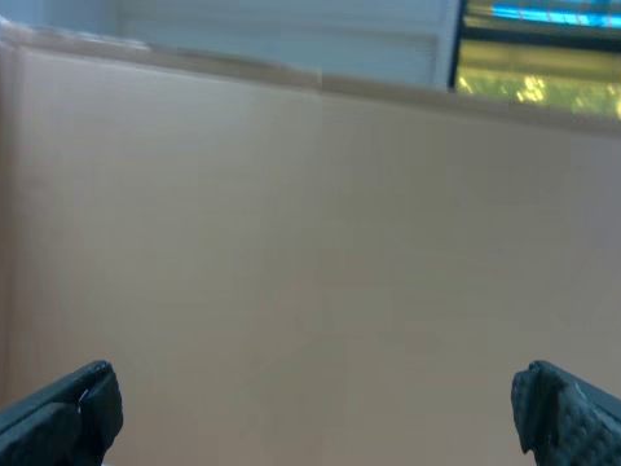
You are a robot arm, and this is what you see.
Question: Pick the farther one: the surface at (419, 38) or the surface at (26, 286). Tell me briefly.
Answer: The surface at (419, 38), by depth.

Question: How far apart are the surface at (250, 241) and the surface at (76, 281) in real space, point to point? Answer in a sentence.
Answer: The distance is about 30.0 cm.

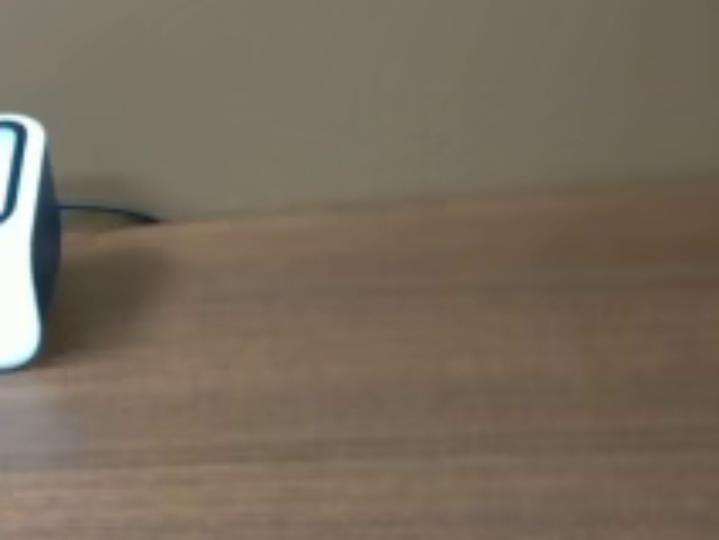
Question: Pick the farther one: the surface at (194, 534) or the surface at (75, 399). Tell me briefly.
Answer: The surface at (75, 399), by depth.

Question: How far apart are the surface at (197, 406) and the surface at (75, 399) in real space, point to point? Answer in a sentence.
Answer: The distance is about 5.7 cm.

